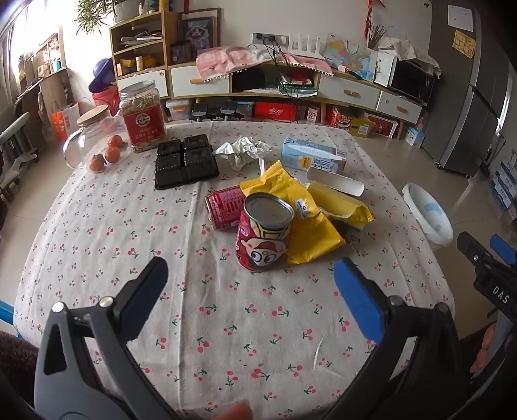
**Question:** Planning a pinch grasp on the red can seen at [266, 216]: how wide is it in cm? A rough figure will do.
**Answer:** 5cm

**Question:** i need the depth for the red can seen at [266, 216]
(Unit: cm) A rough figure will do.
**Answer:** 18cm

